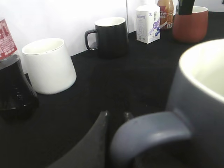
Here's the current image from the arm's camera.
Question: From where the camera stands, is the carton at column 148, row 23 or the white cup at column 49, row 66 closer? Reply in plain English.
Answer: From the camera's viewpoint, the closer of the carton at column 148, row 23 and the white cup at column 49, row 66 is the white cup.

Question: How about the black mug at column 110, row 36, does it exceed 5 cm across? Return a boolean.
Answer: True

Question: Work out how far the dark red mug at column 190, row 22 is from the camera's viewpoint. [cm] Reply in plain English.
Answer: Measured from the camera, the dark red mug at column 190, row 22 is 44 cm away.

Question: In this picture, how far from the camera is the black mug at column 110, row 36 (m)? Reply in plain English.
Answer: The distance between the lens and the black mug at column 110, row 36 is 0.42 m.

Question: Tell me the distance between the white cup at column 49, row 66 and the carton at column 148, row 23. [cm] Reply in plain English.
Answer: Between the white cup at column 49, row 66 and the carton at column 148, row 23, the distance is 30 cm.

